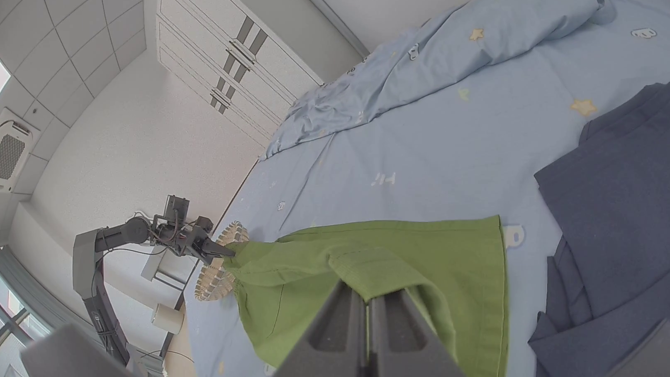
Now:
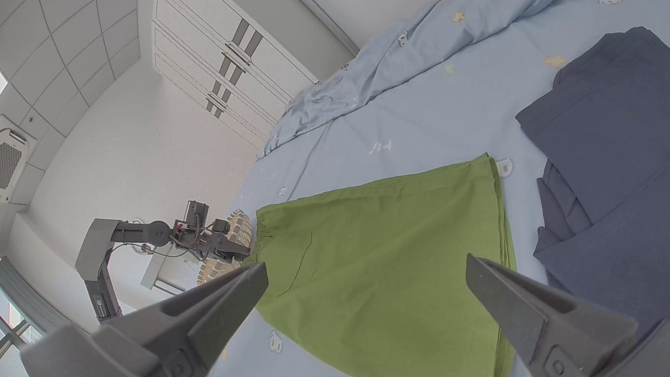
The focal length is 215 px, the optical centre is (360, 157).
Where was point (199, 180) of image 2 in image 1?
[202, 175]
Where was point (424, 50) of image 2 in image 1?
[436, 68]
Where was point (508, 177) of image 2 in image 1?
[517, 248]
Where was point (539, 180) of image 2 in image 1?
[549, 258]
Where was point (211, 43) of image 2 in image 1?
[215, 40]
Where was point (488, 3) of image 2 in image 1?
[510, 22]
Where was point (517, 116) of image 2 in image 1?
[537, 175]
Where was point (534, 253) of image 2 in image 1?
[529, 341]
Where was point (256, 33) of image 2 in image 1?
[261, 32]
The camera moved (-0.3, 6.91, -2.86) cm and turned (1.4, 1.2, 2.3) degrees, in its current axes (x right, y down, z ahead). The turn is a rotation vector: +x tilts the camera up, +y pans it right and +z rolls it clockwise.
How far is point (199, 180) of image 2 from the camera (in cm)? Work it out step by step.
In image 1: (202, 175)
Lens distortion: too large to triangulate
Depth ≈ 248.5 cm
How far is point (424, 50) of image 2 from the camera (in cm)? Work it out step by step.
In image 1: (436, 68)
Lens distortion: too large to triangulate
Depth ≈ 49.2 cm
